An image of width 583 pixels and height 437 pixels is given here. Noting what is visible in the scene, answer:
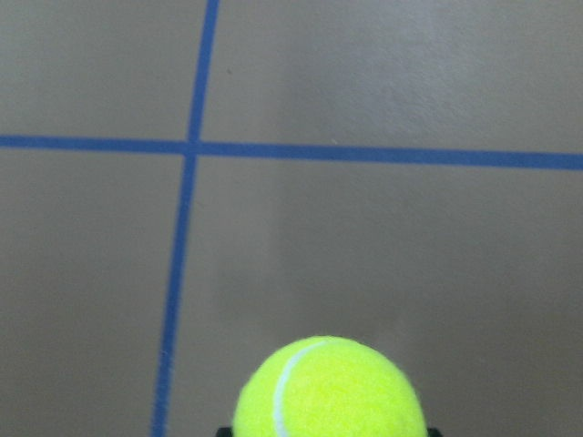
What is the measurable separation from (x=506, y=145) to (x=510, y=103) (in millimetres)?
27

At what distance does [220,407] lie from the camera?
0.250 m

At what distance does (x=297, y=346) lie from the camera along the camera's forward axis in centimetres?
14.5

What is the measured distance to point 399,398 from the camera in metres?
0.130

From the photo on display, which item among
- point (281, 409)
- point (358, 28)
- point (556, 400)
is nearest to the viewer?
point (281, 409)

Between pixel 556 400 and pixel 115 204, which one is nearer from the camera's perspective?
pixel 556 400

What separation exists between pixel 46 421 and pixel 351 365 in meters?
0.231

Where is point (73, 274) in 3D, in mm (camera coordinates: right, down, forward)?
(-145, 38, 281)

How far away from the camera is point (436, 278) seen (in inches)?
9.67

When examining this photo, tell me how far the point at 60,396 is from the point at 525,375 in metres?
0.277

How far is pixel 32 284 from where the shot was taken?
0.932ft

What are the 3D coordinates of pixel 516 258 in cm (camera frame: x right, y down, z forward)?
(13.0, 2.3, 24.2)

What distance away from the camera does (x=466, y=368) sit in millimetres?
234

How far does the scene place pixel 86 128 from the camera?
0.984ft

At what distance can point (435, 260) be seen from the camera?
24.8cm

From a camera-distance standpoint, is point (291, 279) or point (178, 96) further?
point (178, 96)

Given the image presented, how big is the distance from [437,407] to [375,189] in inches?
5.05

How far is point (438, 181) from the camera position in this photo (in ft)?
0.842

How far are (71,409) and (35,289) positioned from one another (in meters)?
0.082

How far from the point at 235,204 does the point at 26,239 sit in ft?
0.489

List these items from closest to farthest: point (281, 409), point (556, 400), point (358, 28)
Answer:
point (281, 409)
point (556, 400)
point (358, 28)

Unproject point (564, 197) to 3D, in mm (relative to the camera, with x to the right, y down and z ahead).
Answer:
(159, -12, 244)
